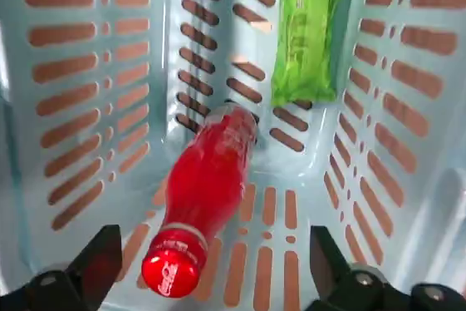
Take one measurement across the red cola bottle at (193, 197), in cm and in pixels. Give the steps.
Physical size ~ 4.1 cm
Opposite edges: (167, 184), (231, 216)
Size in the image = sqrt((231 - 167)**2 + (216 - 184)**2) = 72 px
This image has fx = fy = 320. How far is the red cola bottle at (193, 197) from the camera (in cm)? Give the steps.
Distance from the camera = focal length * physical size / size in the image = 320 * 4.1 / 72 = 18.2 cm
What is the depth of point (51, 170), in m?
0.188
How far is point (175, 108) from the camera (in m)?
0.320
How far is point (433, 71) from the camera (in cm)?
14.8
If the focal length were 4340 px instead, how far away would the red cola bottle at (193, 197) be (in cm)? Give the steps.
Distance from the camera = focal length * physical size / size in the image = 4340 * 4.1 / 72 = 247.1 cm
